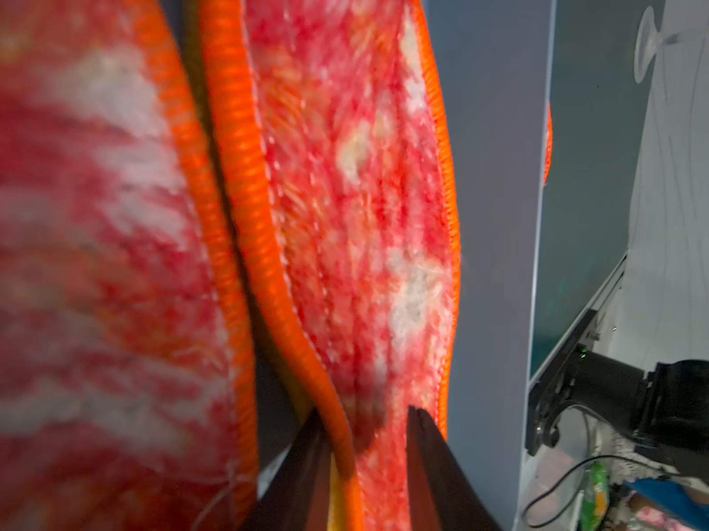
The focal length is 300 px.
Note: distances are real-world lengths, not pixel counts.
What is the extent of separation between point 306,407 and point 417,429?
0.104ft

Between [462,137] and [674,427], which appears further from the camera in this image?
[674,427]

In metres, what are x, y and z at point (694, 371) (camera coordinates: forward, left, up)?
(0.249, -0.303, -0.088)

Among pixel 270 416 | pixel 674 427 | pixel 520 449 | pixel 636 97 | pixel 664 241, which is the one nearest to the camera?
pixel 270 416

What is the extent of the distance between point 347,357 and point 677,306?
25.93 inches

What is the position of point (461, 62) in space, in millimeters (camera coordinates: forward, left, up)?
(99, -37, 66)

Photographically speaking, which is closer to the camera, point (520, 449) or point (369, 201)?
point (369, 201)

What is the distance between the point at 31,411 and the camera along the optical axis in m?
0.044

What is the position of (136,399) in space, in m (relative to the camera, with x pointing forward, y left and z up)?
(0.050, 0.034, -0.020)

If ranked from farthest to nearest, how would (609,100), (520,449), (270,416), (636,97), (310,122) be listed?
(636,97) → (609,100) → (520,449) → (270,416) → (310,122)

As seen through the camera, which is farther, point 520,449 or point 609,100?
point 609,100

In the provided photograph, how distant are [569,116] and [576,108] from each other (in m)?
0.014

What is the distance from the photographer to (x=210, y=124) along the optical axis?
5.3 centimetres

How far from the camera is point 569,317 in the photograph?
0.314m

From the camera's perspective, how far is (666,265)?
1.493ft

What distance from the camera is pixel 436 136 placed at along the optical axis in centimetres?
8.7

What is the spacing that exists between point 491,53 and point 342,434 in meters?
0.118

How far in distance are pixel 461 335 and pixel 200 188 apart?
124 mm

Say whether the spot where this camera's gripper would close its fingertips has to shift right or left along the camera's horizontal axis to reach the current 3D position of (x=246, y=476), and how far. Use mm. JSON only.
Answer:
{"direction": "left", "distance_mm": 28}

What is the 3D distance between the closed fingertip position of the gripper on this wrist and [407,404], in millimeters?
14

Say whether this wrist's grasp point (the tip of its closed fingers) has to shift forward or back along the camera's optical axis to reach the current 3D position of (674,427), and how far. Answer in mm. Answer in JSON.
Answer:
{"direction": "forward", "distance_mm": 140}

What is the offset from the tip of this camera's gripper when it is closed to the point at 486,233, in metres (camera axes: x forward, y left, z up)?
(0.017, -0.046, 0.060)

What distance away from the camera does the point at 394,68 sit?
73 millimetres

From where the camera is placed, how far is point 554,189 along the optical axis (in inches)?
8.50

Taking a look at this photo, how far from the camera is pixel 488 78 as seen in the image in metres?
0.095

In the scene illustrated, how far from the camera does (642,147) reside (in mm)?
431

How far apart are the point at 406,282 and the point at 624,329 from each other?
0.668 metres
